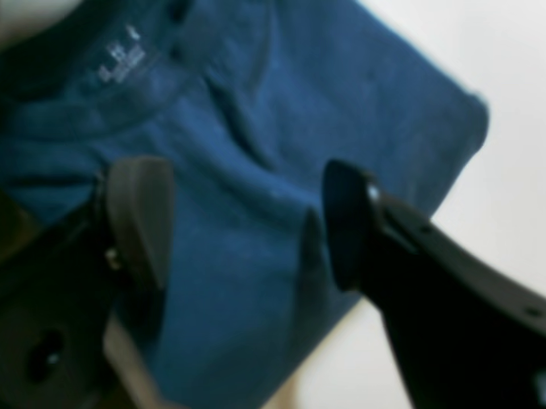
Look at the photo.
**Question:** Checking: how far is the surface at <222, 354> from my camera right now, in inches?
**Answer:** 5.1

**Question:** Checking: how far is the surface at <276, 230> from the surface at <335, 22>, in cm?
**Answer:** 10.2

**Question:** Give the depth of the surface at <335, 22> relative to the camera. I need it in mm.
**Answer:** 149

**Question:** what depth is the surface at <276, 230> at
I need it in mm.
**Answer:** 138

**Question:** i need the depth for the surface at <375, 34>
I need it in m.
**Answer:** 0.150

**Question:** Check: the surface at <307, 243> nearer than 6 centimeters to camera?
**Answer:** nope

